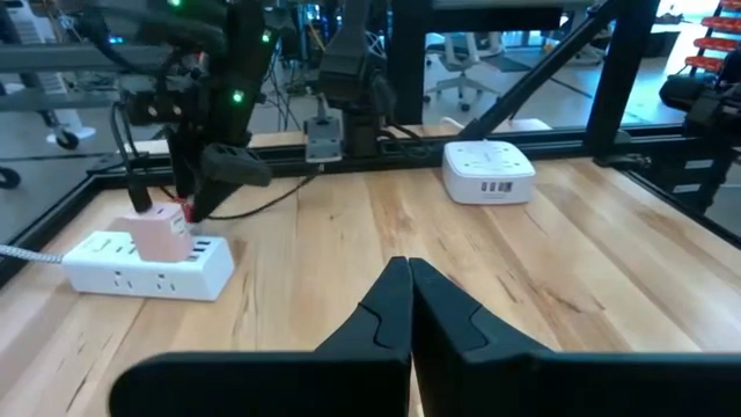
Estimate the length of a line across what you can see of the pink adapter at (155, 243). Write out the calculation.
True span ≈ 4.2 cm
Edge pixels: (143, 213), (162, 260)
Apparent span = √((162 - 143)² + (260 - 213)²) = 51 px
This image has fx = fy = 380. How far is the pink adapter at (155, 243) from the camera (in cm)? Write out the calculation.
Depth = focal length · true span / apparent span = 380 · 4.2 / 51 = 31.3 cm
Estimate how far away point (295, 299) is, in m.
0.33
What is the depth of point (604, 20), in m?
0.48
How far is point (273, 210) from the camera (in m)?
0.46
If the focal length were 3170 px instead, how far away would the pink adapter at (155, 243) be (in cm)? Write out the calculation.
Depth = focal length · true span / apparent span = 3170 · 4.2 / 51 = 261.1 cm
